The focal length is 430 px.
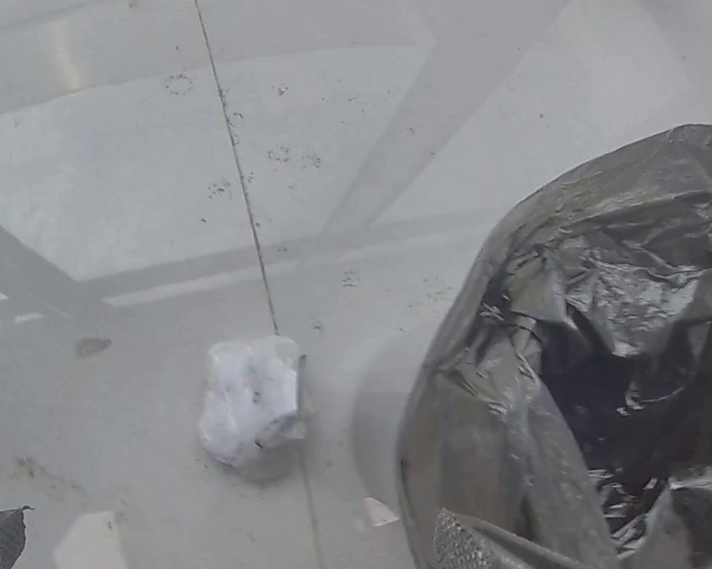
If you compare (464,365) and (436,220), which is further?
(436,220)

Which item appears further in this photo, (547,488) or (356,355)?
(356,355)

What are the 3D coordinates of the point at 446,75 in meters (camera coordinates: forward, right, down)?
(0.482, 0.111, -0.231)

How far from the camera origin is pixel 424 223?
0.428 metres

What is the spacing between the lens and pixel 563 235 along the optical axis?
16.9 centimetres

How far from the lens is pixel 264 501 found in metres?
0.330

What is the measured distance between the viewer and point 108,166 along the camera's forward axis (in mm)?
348

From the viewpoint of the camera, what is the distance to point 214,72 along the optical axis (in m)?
0.403

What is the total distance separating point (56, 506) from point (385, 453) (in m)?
0.286

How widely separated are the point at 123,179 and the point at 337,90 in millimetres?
232

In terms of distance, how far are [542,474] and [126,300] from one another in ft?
1.057

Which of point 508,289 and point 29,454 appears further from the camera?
point 29,454

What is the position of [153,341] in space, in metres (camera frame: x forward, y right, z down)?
(0.329, -0.164, 0.047)

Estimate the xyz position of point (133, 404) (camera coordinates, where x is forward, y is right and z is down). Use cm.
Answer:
(31.3, -17.6, 9.8)

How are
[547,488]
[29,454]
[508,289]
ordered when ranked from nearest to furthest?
[547,488] → [508,289] → [29,454]

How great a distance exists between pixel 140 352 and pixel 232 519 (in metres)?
0.160

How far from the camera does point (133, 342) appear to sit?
32.3 centimetres

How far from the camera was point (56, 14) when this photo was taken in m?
0.365

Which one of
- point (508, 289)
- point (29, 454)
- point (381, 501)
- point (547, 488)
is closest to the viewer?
point (547, 488)

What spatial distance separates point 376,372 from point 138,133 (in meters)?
0.309

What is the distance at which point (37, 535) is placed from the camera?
0.261 metres

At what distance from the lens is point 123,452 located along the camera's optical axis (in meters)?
0.302

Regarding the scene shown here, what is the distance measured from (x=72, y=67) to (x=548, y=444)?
491 millimetres
